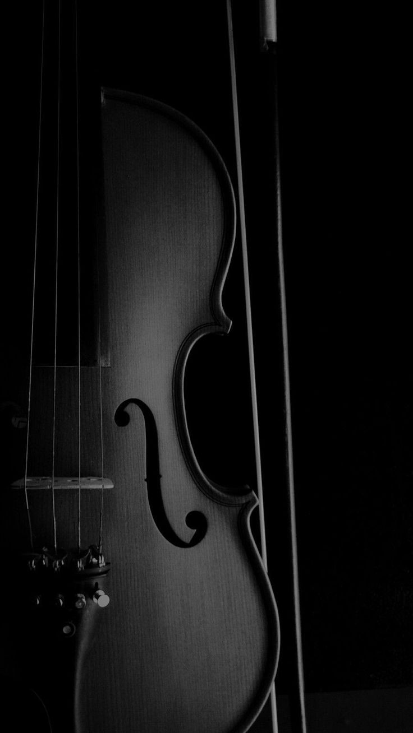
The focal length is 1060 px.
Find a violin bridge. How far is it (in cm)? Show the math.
Location: (62, 482)
Edges: (11, 485), (113, 483)
Size in the image = sqrt((113 - 11)^2 + (485 - 483)^2) = 102 px
Actual size: about 4.7 cm
Distance = focal length * actual size / size in the image = 1060 * 4.7 / 102 = 48.8 cm
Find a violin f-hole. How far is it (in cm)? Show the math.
Location: (155, 479)
Edges: (126, 400), (188, 547)
Size in the image = sqrt((188 - 126)^2 + (547 - 400)^2) = 160 px
Actual size: about 7.6 cm
Distance = focal length * actual size / size in the image = 1060 * 7.6 / 160 = 50.4 cm
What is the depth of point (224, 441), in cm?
62.2
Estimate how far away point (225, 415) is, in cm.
62.4
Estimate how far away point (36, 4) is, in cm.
54.3
